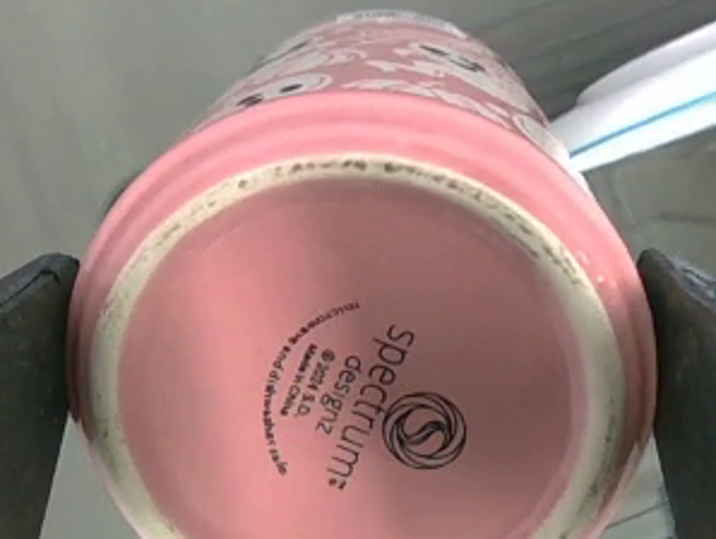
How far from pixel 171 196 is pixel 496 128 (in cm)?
4.3

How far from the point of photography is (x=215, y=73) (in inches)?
17.59

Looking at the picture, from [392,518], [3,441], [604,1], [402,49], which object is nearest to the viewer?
[3,441]

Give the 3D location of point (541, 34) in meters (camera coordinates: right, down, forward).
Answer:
(0.089, -0.114, 0.446)

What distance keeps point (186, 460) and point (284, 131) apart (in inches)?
1.96

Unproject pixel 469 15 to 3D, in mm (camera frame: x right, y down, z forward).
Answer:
(54, -123, 446)

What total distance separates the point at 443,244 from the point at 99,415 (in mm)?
54

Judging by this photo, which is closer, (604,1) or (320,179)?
(320,179)

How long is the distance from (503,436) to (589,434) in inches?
0.46

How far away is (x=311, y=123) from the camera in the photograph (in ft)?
0.393

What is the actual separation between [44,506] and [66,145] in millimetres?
347

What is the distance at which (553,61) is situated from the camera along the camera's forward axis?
0.446 m

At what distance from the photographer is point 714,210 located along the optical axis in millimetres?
449

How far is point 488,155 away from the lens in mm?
118

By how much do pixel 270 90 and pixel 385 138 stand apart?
0.025 metres

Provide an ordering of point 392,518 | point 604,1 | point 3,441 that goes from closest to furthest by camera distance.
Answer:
point 3,441, point 392,518, point 604,1

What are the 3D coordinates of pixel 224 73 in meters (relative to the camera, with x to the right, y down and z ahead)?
(-0.065, -0.095, 0.447)

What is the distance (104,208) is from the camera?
450 millimetres

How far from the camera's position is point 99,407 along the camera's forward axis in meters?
0.134

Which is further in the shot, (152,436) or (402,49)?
(402,49)

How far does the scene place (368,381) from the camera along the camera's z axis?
0.132 metres

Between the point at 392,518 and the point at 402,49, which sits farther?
the point at 402,49

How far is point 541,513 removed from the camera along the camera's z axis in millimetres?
135
